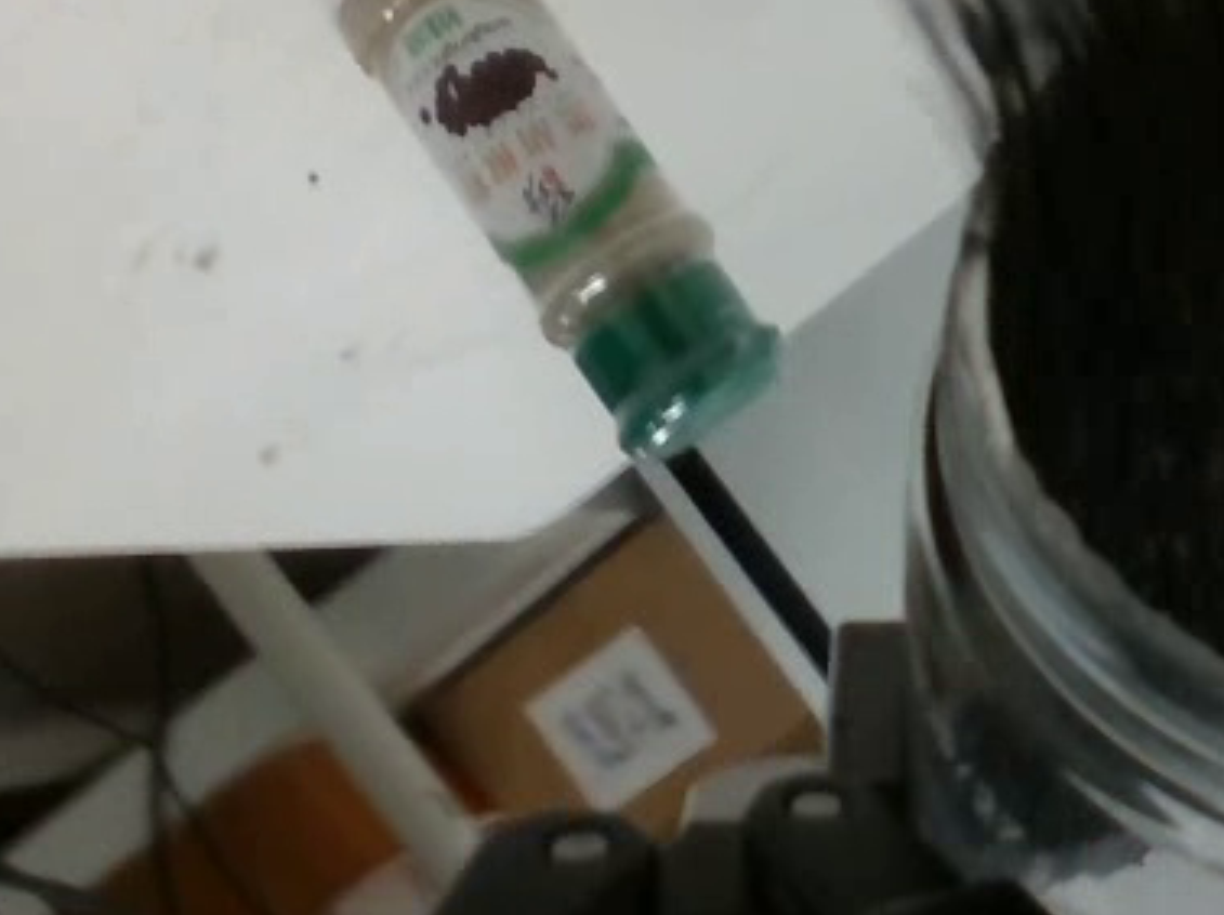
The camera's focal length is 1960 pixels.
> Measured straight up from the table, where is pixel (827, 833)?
18.3 centimeters
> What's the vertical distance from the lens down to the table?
18.5 centimeters
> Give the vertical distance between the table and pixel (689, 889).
18.1 centimeters
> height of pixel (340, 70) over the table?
0.0 centimeters
